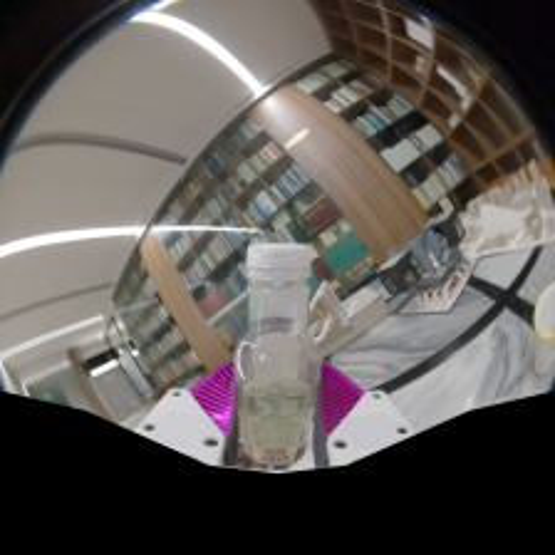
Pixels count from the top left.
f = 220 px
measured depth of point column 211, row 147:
2.53 meters
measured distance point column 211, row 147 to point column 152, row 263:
2.14 meters
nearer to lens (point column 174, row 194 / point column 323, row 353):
Point column 323, row 353
